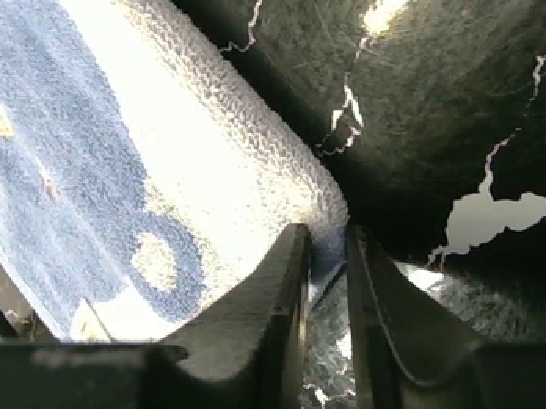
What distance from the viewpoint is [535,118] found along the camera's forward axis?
0.344 ft

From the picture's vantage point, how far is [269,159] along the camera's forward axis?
0.15 metres

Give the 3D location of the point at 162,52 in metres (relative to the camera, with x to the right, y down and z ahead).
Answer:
(-0.028, -0.039, 0.156)

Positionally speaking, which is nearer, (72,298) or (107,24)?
(107,24)

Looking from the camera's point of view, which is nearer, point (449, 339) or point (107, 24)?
point (449, 339)

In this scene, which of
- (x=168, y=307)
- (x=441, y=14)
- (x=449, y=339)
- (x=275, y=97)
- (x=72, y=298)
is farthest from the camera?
(x=72, y=298)

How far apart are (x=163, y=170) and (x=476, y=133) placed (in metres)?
0.10

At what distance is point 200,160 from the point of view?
16.5 centimetres

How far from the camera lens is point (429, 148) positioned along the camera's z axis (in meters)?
0.12

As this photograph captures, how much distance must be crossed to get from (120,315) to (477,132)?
6.83 inches

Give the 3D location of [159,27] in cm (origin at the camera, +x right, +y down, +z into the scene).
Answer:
(-2.9, -4.5, 15.7)

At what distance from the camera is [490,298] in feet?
0.43

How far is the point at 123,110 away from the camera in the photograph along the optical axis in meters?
0.18

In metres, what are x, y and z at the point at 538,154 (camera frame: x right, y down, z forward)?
(0.049, -0.009, 0.108)

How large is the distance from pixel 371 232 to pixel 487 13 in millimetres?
59

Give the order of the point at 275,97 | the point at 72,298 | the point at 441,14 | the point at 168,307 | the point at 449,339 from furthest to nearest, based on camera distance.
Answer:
the point at 72,298, the point at 168,307, the point at 275,97, the point at 441,14, the point at 449,339

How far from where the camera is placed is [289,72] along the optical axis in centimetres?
14.4

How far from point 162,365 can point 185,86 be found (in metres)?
0.12

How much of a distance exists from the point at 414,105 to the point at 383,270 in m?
0.04

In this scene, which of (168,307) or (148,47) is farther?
(168,307)

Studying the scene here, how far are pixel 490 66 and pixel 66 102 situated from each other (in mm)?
145

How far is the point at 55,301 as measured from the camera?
0.941 feet

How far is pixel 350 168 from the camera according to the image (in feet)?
0.47
